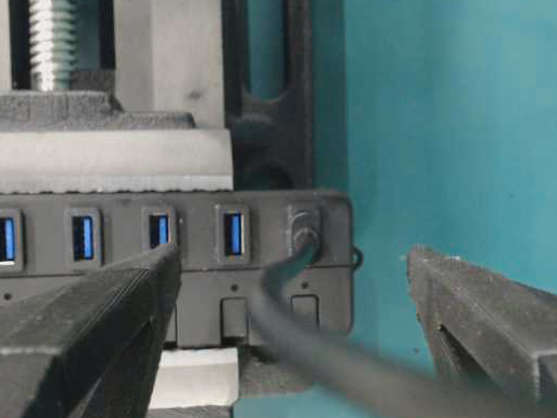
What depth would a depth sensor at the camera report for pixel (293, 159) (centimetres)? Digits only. 24.8
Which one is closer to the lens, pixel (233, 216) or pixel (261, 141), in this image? pixel (233, 216)
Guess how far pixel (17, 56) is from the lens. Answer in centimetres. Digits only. 22.4
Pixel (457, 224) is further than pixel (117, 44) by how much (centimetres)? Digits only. 4.2
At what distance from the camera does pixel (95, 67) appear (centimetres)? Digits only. 24.5
